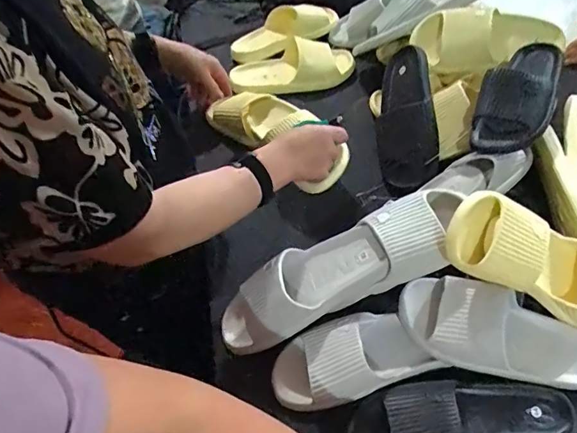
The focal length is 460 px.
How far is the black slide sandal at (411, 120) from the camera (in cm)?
81.3
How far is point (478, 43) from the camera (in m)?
0.759
